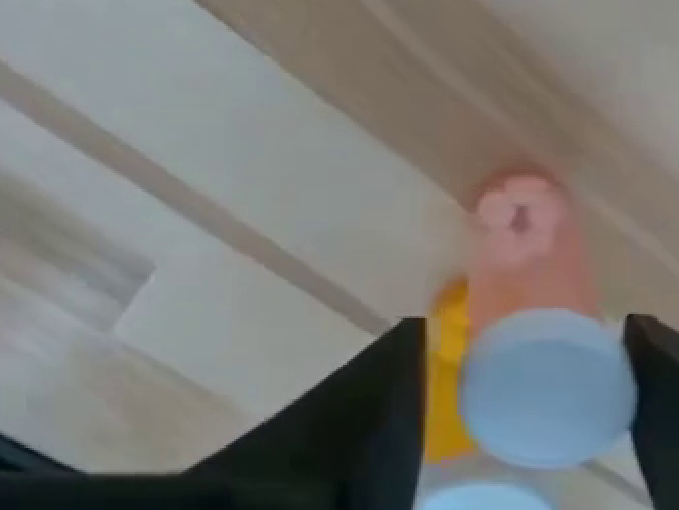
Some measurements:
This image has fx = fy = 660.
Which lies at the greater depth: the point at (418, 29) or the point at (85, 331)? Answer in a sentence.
In this photo, of the point at (418, 29) and the point at (85, 331), the more distant one is the point at (85, 331).
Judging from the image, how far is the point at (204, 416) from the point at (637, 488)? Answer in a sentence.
Measured in 3D, the distance from the point at (204, 416) to the point at (637, 488) is 14.1 cm.
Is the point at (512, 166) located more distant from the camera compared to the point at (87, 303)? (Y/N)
N
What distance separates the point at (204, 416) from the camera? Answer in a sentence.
From where the picture was taken, the point at (204, 416) is about 21.8 cm away.
